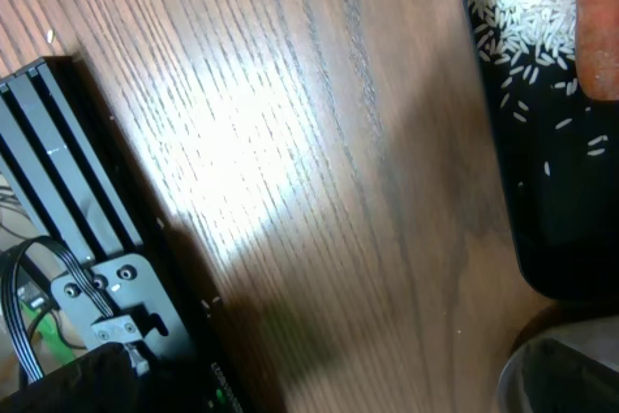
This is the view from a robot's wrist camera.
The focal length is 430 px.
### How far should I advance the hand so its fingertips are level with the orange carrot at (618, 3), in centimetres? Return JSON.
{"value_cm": 10.4}

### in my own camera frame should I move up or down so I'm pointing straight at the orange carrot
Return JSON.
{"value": "up"}

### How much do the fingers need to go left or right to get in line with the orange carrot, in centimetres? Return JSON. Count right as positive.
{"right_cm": 11.0}

